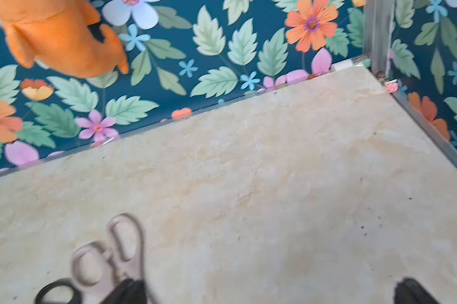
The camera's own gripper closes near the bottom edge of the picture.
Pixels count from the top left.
> In the left-right direction, how far is the hooked scissors at column 118, row 267 from the fingers (mm)? Roughly is fine.
Left 146 millimetres
> Is the gripper going to be short of the hooked scissors at column 118, row 267 even after moving 93 millimetres in the direction it points?
Yes
